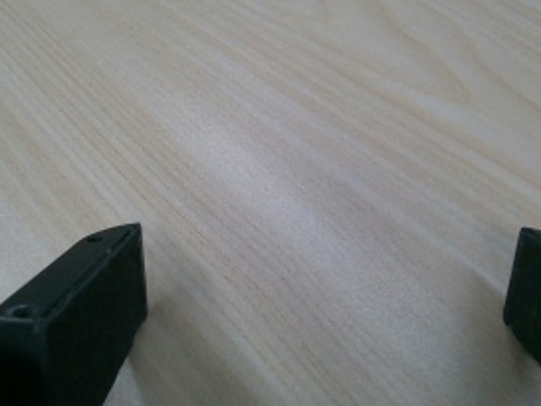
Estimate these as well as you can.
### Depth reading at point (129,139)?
12.8 centimeters

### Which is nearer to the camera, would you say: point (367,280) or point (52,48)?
point (367,280)

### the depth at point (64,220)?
11.5 centimeters

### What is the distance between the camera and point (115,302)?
7.4 centimeters

